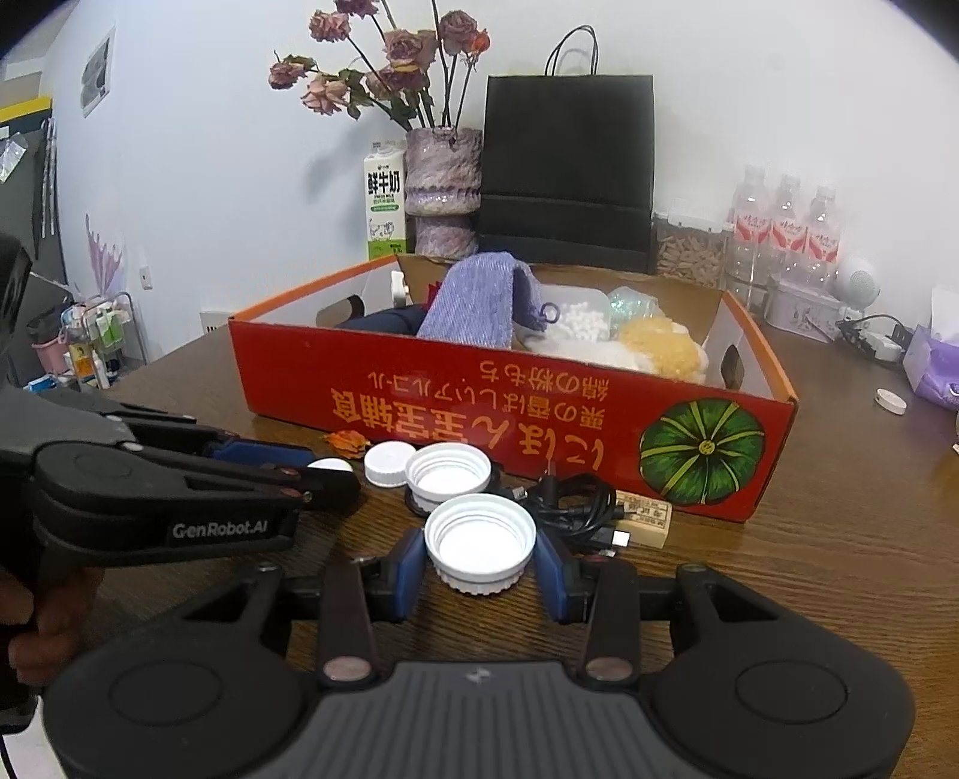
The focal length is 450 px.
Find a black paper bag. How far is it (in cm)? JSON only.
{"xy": [567, 168], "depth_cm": 53.3}
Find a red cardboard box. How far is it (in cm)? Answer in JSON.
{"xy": [456, 420], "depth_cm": 22.1}
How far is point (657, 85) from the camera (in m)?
0.491
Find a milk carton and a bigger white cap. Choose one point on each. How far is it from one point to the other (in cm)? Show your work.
Milk carton: pixel (387, 204), depth: about 67.5 cm
Bigger white cap: pixel (480, 540), depth: about 15.0 cm
Difference in the image plane: about 45.2 cm
Depth difference = 67.5 - 15.0 = 52.5 cm
Total distance = sqrt(difference in the image plane^2 + depth difference^2) = sqrt(45.2^2 + 52.5^2) = 69.3 cm
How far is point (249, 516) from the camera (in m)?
0.113
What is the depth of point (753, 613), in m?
0.068
